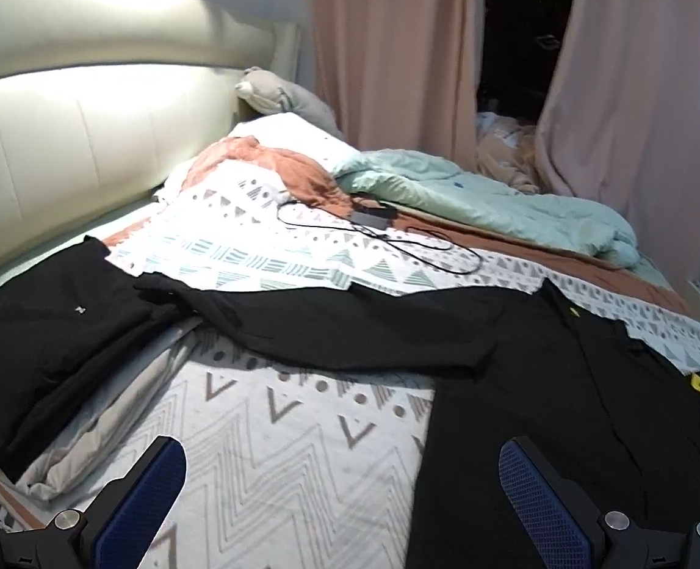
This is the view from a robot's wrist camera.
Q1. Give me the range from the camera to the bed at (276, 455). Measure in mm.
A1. 321 millimeters

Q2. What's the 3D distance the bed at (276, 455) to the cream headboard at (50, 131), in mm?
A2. 772 millimeters

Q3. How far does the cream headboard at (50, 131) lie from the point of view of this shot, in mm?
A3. 547 millimeters

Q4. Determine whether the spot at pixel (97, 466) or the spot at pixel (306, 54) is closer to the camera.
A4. The spot at pixel (97, 466)

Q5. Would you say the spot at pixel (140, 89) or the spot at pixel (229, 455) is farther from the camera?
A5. The spot at pixel (140, 89)

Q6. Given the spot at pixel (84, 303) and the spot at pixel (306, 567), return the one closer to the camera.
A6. The spot at pixel (306, 567)

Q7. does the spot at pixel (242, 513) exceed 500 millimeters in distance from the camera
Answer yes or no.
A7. No

